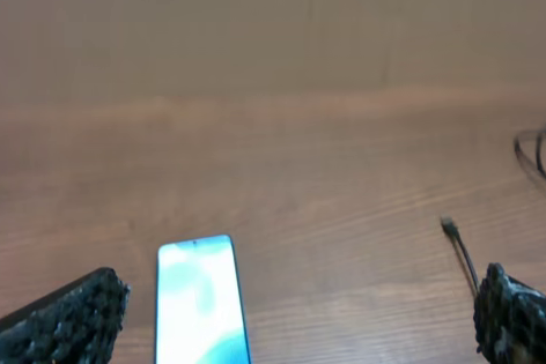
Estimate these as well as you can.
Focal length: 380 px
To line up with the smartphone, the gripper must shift left.
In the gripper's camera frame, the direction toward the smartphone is down.
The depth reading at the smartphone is 32.2 cm.
